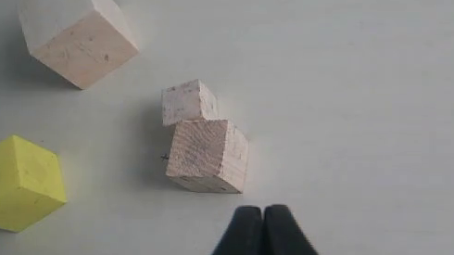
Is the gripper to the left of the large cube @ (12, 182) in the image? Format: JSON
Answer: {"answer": false}
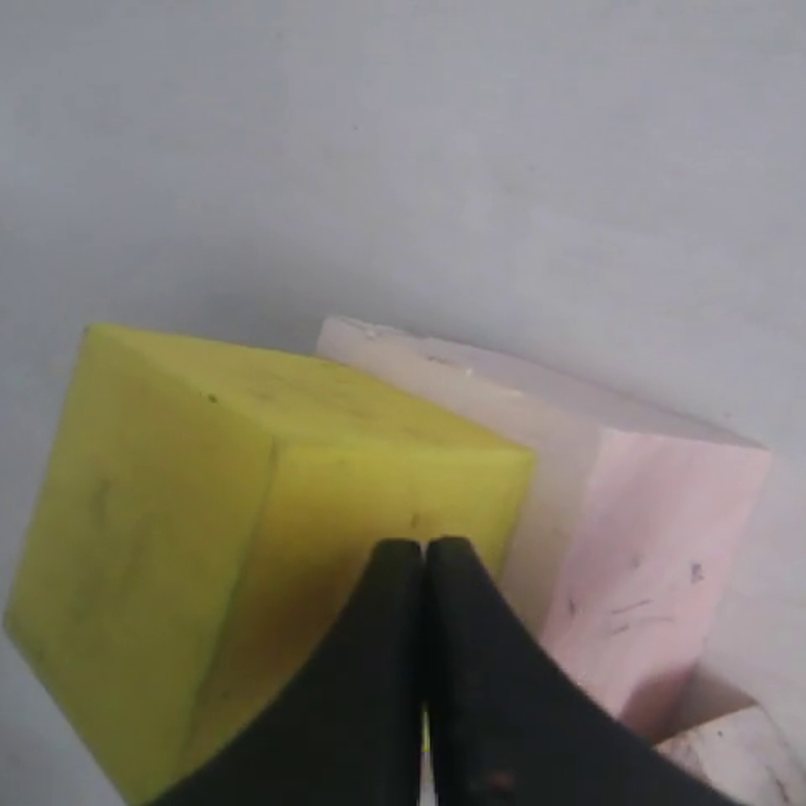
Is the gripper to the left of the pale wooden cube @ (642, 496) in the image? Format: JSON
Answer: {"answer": true}
